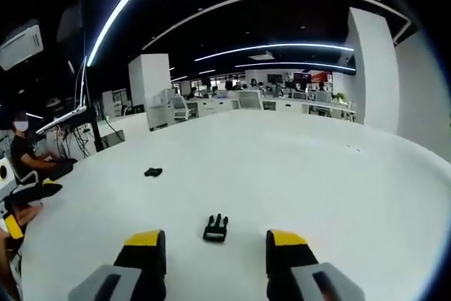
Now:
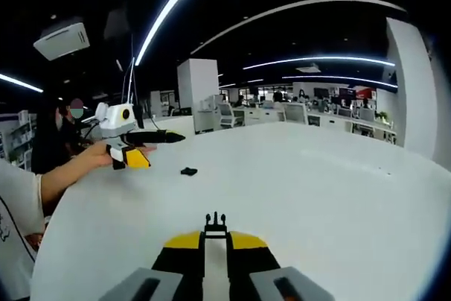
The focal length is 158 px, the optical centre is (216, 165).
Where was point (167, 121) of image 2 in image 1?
[121, 121]
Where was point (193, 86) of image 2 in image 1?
[144, 82]
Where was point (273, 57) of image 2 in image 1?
[225, 47]
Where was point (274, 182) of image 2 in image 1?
[246, 171]
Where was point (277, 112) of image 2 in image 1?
[231, 100]
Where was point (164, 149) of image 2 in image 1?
[123, 151]
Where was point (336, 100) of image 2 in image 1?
[290, 85]
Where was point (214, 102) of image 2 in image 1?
[167, 96]
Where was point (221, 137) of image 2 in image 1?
[180, 131]
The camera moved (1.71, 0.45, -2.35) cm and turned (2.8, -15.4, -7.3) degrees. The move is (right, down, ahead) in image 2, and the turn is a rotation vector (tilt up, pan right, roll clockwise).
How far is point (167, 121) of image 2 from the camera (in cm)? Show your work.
In image 1: (121, 121)
Lens distortion: too large to triangulate
Depth by eye ≈ 203.4 cm
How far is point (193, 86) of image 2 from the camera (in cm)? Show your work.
In image 1: (144, 82)
Lens distortion: too large to triangulate
Depth by eye ≈ 442.0 cm
